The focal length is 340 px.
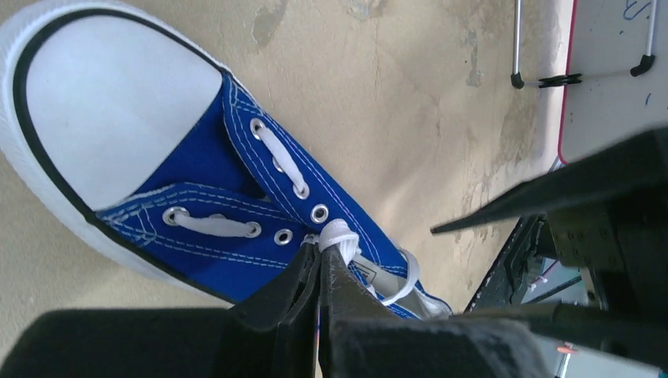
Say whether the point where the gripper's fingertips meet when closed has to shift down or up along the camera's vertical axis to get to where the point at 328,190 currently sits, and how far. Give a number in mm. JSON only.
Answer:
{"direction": "up", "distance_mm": 26}

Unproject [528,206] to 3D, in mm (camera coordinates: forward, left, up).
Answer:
(177, -100, -8)

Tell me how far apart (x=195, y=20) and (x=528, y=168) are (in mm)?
485

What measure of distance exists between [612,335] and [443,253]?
0.680 feet

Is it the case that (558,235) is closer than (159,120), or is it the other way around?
(159,120)

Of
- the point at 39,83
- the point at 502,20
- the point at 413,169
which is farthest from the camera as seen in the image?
the point at 502,20

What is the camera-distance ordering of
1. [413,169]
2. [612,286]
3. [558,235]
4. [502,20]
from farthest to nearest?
[502,20]
[413,169]
[558,235]
[612,286]

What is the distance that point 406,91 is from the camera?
0.906ft

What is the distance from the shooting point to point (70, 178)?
4.32 inches

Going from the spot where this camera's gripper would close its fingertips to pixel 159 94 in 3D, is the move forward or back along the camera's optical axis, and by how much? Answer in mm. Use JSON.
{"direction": "back", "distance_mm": 31}

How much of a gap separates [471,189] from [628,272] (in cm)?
21.9

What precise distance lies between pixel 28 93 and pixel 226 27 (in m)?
0.10

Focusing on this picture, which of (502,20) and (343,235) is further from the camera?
(502,20)

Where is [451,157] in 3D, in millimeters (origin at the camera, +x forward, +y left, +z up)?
(342, -114, 36)

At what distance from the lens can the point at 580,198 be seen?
0.16 m

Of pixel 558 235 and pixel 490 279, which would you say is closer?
pixel 558 235

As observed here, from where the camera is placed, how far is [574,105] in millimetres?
477

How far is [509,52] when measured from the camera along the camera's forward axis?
39.9cm

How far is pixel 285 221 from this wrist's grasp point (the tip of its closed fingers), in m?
0.03

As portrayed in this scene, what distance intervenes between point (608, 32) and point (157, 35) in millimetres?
506

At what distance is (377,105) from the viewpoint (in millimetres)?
256

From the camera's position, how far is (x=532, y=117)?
0.48 metres

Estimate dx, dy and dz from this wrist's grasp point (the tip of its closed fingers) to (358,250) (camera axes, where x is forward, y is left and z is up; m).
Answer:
(0.029, -0.018, -0.005)

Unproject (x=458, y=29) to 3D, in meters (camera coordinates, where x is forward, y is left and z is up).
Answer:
(0.317, -0.113, 0.154)

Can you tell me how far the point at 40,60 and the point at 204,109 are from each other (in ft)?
0.16

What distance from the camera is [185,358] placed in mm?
30

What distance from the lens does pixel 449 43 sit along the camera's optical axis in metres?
0.31
